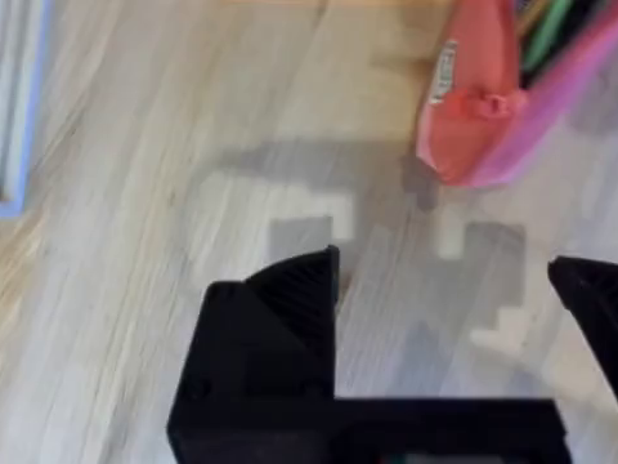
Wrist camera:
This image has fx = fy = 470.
(1) which one closer to camera, the spot at pixel <525, 97> or the spot at pixel <322, 80>?
Solution: The spot at pixel <525, 97> is closer to the camera.
(2) which one closer to camera, the spot at pixel <515, 164> or the spot at pixel <89, 387>?
Solution: The spot at pixel <515, 164> is closer to the camera.
(3) From where this photo was taken, how far away is the spot at pixel <582, 236>? Roughly is fine.
Solution: Somewhere near 33 cm.
(4) The spot at pixel <89, 387> to the spot at pixel <515, 164>, how far? Roughly is fine.
Solution: Just about 35 cm.
(5) How far does the camera sit from the spot at pixel <28, 411>? Roughly is fine.
Solution: Maybe 37 cm.
(6) Tell me how far it is between the spot at pixel <28, 411> and the spot at pixel <152, 97>. Roughly is fine.
Solution: The distance is about 26 cm.
(7) how far away is the spot at pixel <525, 97> from the spot at pixel <322, 80>
Roughly is fine.
Solution: About 15 cm, straight-line.
(8) How far off is the spot at pixel <152, 97> from whoever took this picture? Roughly is fine.
Solution: Roughly 36 cm.
